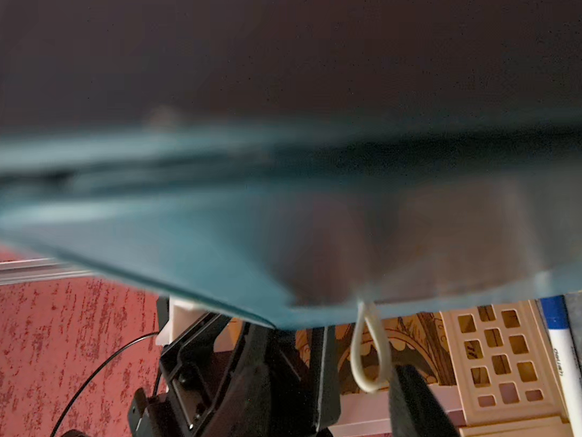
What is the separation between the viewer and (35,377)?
763 millimetres

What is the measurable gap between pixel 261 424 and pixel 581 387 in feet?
1.02

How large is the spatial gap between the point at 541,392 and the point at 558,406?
1.5 centimetres

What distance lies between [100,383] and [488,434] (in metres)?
0.69

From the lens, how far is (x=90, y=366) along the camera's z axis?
760 mm

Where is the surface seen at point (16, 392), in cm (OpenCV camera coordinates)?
(-51.1, 30.0, 75.7)

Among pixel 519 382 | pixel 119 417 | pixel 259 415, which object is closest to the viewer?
pixel 259 415

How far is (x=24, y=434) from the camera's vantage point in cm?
73.1

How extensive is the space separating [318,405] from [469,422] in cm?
17.2

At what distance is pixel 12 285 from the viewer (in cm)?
83.0

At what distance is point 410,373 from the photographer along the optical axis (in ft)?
0.30

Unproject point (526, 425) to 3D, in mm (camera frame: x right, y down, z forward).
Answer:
(200, 162, 302)

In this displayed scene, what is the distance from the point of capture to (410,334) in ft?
1.15

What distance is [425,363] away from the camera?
0.33m

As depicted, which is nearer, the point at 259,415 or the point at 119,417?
the point at 259,415

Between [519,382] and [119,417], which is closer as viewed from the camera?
[519,382]

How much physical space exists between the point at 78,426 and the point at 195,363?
687mm

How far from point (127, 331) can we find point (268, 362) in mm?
639

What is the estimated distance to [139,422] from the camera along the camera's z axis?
19.4 cm

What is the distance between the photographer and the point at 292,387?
0.23 meters

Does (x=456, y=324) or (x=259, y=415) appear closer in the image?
(x=259, y=415)

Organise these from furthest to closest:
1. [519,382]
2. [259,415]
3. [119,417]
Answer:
1. [119,417]
2. [519,382]
3. [259,415]

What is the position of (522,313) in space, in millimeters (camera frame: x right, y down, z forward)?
(221, 84, 332)
